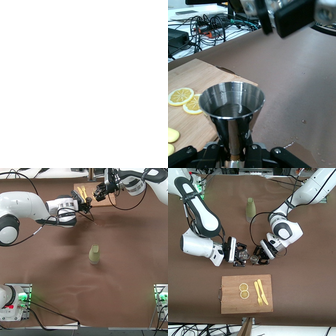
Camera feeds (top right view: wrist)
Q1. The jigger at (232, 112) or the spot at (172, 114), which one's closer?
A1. The jigger at (232, 112)

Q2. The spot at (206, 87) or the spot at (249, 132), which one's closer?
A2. The spot at (249, 132)

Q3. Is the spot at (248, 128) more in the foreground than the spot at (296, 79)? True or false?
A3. True

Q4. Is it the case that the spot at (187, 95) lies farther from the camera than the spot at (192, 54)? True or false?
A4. False

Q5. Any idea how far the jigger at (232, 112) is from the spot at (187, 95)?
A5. Approx. 0.232 m

